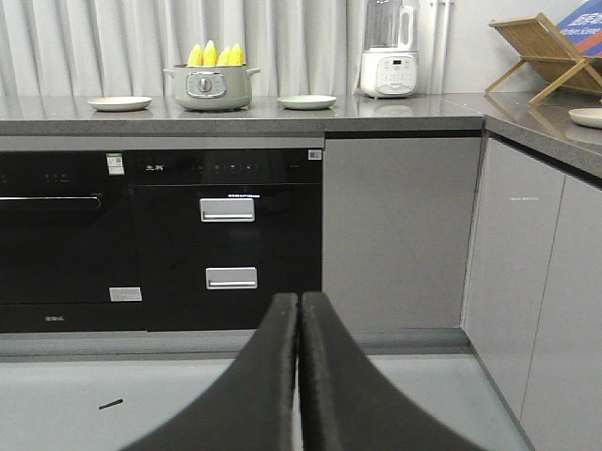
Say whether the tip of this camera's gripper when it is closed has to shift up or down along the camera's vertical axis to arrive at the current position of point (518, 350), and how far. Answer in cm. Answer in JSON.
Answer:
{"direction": "down", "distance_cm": 31.6}

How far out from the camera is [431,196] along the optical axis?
143.2 centimetres

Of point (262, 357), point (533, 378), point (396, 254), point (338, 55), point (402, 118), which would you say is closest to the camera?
point (262, 357)

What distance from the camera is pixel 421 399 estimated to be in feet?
4.69

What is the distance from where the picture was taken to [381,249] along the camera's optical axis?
1496 mm

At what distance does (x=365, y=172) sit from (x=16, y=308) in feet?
4.00

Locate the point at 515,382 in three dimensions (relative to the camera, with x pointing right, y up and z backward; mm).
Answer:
(545, -432, -1197)

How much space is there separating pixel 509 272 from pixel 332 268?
20.93 inches

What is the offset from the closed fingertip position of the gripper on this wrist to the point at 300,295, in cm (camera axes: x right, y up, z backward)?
(-0.1, -24.8, -144.2)

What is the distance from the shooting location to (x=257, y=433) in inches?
2.41

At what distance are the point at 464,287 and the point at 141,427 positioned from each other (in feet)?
3.53

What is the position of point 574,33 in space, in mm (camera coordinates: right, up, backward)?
(967, 637, -1665)

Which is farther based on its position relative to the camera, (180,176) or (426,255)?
(426,255)

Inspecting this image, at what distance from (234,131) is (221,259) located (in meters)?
0.43

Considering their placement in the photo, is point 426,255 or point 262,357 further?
point 426,255

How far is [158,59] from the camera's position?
1901 mm

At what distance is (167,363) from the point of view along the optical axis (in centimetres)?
161.5

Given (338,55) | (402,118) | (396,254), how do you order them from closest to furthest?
(402,118), (396,254), (338,55)

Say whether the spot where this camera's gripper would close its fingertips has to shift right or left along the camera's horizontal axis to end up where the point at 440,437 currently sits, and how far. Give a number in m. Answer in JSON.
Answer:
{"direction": "right", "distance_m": 0.018}

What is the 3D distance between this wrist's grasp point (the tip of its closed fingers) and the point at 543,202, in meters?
1.07

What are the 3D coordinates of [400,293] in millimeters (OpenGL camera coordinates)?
(330, -270, -1558)

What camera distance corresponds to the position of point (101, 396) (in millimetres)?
1466

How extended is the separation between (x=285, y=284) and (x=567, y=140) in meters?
0.92

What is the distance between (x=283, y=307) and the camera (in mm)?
107

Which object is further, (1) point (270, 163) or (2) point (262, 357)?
(1) point (270, 163)

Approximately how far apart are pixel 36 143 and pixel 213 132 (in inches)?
20.11

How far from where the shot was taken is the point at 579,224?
2.988ft
